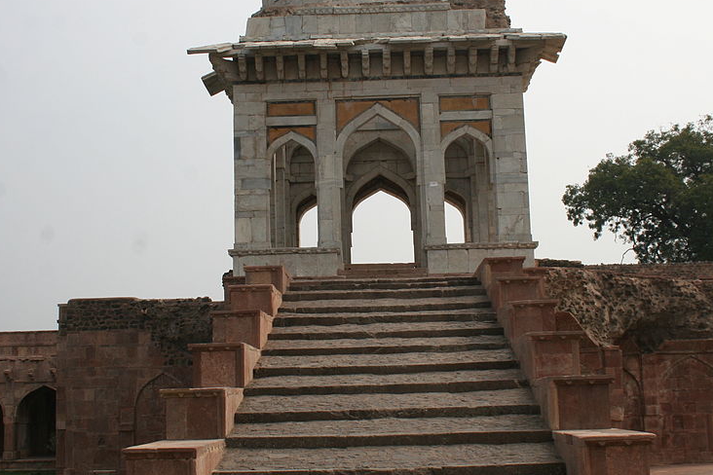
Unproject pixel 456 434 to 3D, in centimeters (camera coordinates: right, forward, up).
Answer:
(92, 922, -181)

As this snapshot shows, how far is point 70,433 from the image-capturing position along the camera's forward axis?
1829cm

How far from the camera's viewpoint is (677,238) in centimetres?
4690

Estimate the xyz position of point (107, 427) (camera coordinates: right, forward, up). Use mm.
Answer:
(-4439, 18054, -3396)

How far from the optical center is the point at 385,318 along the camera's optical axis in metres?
12.4

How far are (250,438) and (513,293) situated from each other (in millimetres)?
4003

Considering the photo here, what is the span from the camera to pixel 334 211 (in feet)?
57.8

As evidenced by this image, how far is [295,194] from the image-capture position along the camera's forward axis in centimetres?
2379

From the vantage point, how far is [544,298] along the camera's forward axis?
1237cm

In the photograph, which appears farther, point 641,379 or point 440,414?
point 641,379

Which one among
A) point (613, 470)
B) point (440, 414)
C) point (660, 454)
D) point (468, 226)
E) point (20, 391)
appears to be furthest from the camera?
point (20, 391)

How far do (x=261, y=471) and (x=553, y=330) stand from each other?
3913 millimetres

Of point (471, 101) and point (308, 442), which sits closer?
point (308, 442)

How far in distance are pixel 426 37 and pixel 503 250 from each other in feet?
13.3

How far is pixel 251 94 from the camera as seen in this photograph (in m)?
18.2

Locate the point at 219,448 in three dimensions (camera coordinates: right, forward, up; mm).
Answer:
(-1225, 9040, -1887)

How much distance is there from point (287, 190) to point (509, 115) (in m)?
7.20

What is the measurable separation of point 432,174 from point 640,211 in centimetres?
3210

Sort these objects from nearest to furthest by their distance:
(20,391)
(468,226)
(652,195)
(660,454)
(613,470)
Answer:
1. (613,470)
2. (660,454)
3. (468,226)
4. (20,391)
5. (652,195)

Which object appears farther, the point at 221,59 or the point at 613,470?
the point at 221,59

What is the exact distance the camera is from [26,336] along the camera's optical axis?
33138 millimetres

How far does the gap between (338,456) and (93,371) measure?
10192mm

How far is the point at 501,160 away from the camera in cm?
1780
